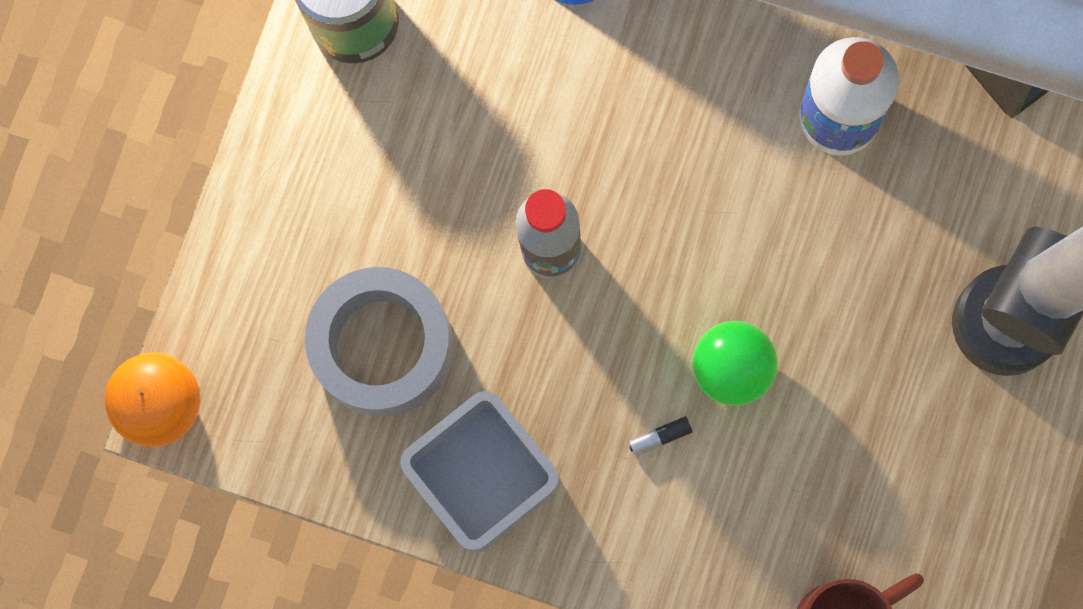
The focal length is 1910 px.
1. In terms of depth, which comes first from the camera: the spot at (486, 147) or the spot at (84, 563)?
For the spot at (486, 147) versus the spot at (84, 563), closer to the camera is the spot at (486, 147).
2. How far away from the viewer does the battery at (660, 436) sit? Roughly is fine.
From the lens, the battery at (660, 436) is about 1.5m away.
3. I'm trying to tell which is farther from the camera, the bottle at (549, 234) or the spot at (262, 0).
When the bottle at (549, 234) and the spot at (262, 0) are compared by camera distance, the farther is the spot at (262, 0).
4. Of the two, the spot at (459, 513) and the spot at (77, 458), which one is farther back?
Of the spot at (459, 513) and the spot at (77, 458), the one sitting further away is the spot at (77, 458).
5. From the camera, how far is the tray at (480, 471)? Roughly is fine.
The distance between the lens and the tray at (480, 471) is 1.5m.
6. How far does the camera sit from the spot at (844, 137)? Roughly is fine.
The depth of the spot at (844, 137) is 1.5m.
